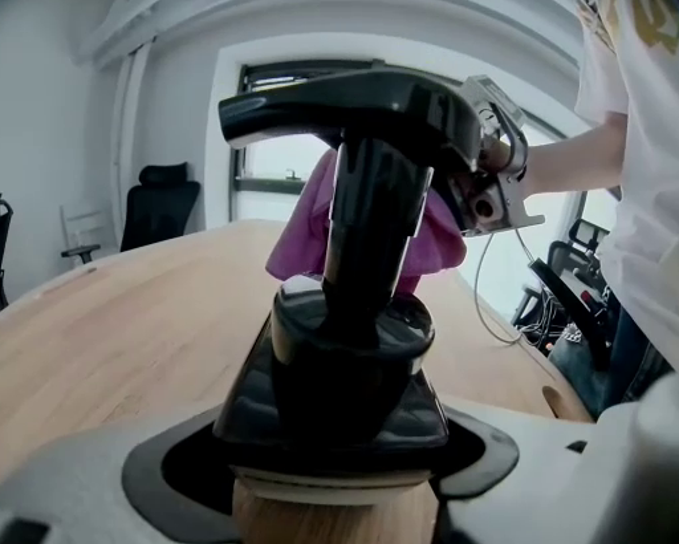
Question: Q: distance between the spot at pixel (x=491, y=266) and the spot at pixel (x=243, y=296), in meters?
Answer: 1.632 m

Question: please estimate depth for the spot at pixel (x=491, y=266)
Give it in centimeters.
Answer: 129.3 cm

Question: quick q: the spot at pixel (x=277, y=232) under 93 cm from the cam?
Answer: yes

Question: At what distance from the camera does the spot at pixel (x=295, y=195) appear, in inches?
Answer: 53.0 in

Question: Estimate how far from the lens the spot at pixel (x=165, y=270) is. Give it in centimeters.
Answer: 24.6 cm

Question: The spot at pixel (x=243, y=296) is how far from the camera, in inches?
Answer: 8.5 in

